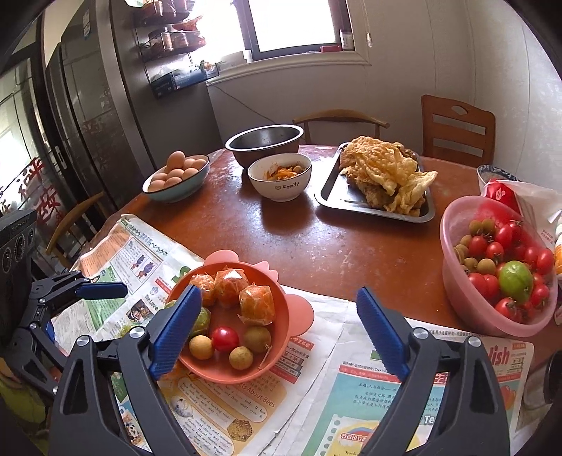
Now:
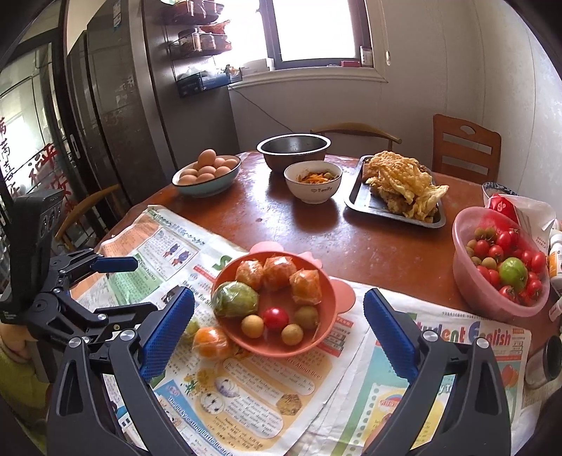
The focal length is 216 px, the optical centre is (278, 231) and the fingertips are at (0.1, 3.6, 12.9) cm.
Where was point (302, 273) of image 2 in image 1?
[250, 290]
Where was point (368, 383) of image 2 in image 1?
[327, 415]
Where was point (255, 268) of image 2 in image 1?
[205, 283]
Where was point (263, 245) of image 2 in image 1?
[217, 255]
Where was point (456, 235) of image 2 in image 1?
[443, 234]
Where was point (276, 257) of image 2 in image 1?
[227, 269]
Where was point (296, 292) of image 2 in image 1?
[243, 312]
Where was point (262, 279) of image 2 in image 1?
[213, 295]
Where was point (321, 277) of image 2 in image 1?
[275, 292]
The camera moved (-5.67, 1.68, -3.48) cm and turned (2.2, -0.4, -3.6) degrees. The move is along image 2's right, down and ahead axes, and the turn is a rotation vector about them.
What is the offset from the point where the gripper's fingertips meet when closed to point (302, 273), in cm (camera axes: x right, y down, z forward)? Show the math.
Match in image 1: (250, 290)
Lens distortion: small
Corrected for the turn = (250, 290) rotated by (-2.2, 0.4, 3.6) degrees = (247, 297)
Shift in x = 247 - 302 = -55 px
Pixels from centre = 247 - 278 = -31 px
Depth = (focal length * move right - pixels from centre * move ahead) / shift = (216 * (-5.67) - (-31) * (-3.48)) / (-55) = (-1224.72 - 107.88) / (-55) = -1332.6 / (-55) = 24.2 cm
Right of the camera = (x - centre x) * depth / focal length = (302 - 278) * 24.2 / 216 = 2.7 cm
Down from the camera = (y - centre y) * depth / focal length = (273 - 231) * 24.2 / 216 = 4.7 cm
Offset = (right, down, depth) - fingertips = (2.7, 4.7, 24.2) - (0.1, 3.6, 12.9) = (2.6, 1.1, 11.3) cm
Between the fingers? no
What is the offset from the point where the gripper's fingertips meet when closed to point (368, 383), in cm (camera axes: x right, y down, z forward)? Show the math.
Match in image 1: (327, 415)
Lens distortion: too large to triangulate
Depth by eye ≈ 16.4 cm
Right of the camera ≈ 9.1 cm
Down from the camera ≈ 15.4 cm
Offset = (right, down, depth) - fingertips = (9.1, 15.4, 16.4) - (0.1, 3.6, 12.9) = (9.0, 11.8, 3.5) cm
Between the fingers? no
